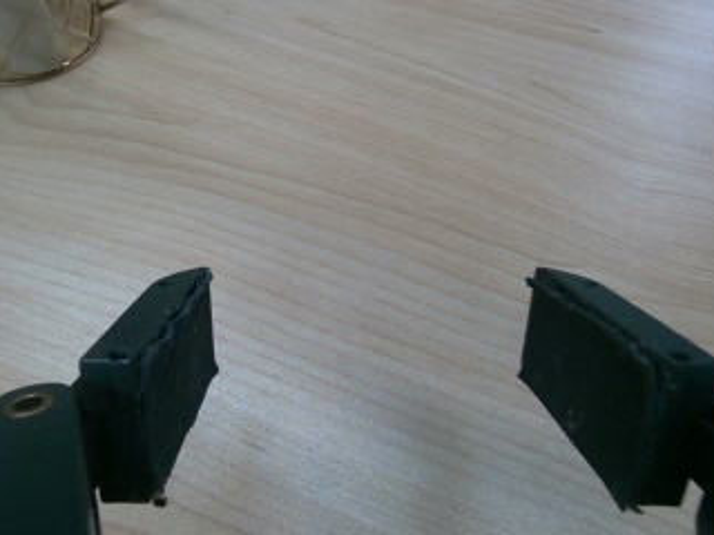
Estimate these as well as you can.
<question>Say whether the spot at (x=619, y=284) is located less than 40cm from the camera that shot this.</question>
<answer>yes</answer>
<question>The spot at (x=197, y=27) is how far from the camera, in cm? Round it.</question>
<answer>I'd say 23cm.</answer>
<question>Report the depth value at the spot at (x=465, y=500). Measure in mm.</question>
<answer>Somewhere near 126mm.</answer>
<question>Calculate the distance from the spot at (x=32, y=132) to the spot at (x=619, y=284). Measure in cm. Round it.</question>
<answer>It comes to 23cm.</answer>
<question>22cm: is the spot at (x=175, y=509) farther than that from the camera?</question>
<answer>no</answer>
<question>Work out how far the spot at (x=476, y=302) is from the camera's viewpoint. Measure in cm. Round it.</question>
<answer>That's 16cm.</answer>
